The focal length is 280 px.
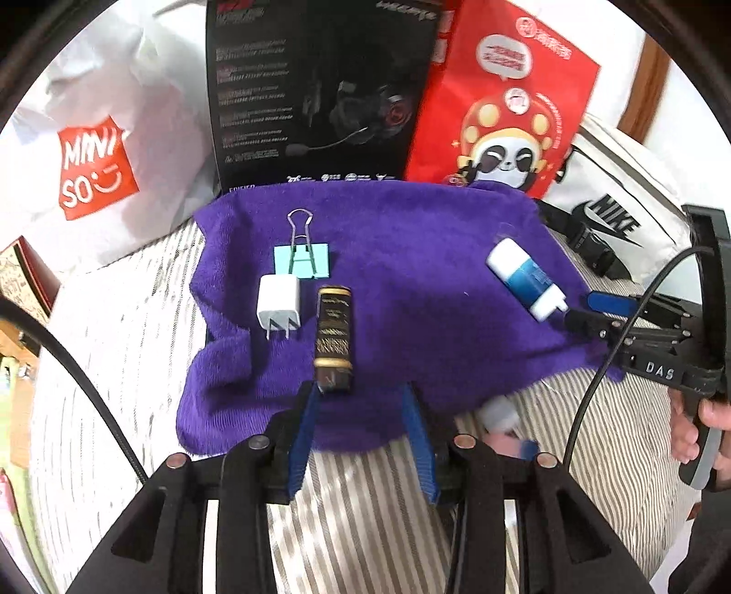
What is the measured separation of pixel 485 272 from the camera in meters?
0.245

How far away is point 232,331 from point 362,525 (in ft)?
0.452

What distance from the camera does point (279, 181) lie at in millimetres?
265

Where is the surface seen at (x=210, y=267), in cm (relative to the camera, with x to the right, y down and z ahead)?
(-10.3, -3.4, 17.2)

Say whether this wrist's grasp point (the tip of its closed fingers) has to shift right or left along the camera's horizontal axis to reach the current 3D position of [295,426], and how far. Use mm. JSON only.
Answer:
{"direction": "left", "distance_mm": 22}

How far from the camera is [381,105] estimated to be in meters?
0.216

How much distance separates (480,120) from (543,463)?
309 mm

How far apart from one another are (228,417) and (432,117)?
305mm

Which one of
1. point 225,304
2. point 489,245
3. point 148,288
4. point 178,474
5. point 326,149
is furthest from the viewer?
point 489,245

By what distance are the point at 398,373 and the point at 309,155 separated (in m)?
0.226

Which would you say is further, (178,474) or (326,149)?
(326,149)

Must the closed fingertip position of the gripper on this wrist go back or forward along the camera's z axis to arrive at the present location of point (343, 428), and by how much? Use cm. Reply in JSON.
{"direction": "forward", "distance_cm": 2.3}

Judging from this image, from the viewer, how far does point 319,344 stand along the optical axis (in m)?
0.175

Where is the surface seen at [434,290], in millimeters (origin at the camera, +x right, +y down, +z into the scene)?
(60, -22, 224)

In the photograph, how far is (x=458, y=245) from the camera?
261 mm

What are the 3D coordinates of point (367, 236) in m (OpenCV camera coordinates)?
(0.006, -0.073, 0.249)

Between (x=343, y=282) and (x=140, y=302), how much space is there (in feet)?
0.596

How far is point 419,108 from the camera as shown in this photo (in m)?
0.223

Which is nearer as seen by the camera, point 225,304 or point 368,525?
point 368,525

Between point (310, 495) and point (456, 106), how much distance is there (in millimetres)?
347

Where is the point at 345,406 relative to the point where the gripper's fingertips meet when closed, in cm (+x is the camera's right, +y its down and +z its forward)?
(-0.9, 1.9, 3.2)

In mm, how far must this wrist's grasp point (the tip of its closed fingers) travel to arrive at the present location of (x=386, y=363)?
56

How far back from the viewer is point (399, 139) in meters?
0.252

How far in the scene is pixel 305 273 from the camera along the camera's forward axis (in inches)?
8.25

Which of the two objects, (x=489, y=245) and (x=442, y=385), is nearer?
(x=442, y=385)

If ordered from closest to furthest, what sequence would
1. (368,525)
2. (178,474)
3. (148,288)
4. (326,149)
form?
(178,474) → (368,525) → (148,288) → (326,149)

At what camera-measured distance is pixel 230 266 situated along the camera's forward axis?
0.182 m
